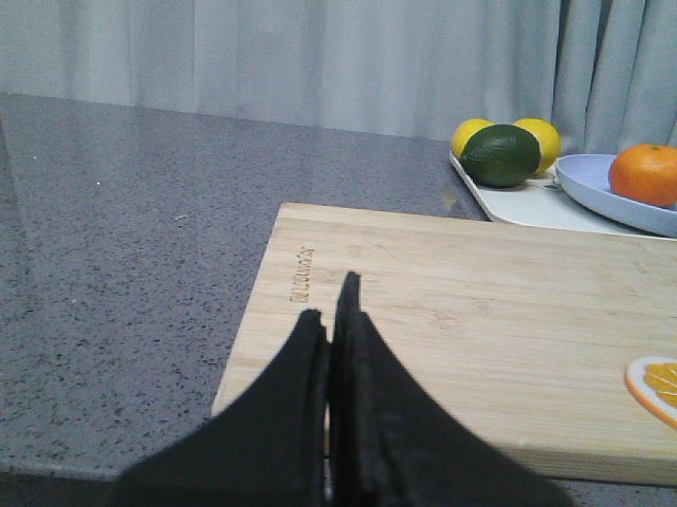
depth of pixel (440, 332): 26 cm
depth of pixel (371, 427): 7 cm
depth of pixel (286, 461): 6 cm
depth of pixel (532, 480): 6 cm
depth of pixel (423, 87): 75 cm
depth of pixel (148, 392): 23 cm
